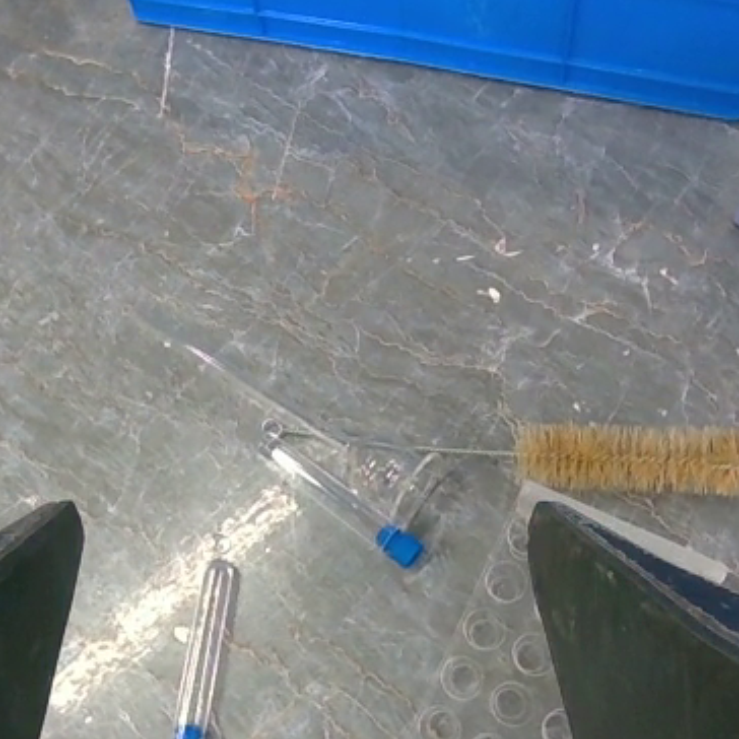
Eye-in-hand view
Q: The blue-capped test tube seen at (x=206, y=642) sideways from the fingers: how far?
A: left by 0.042 m
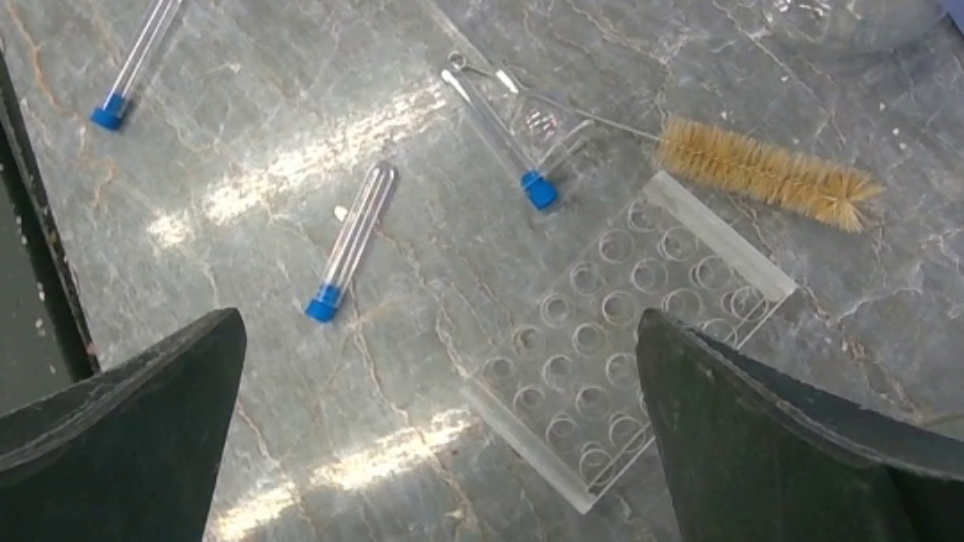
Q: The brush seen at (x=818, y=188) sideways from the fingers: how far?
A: right by 0.165 m
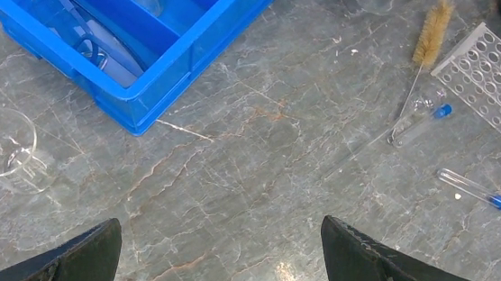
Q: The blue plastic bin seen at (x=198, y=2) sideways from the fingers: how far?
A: left by 0.028 m
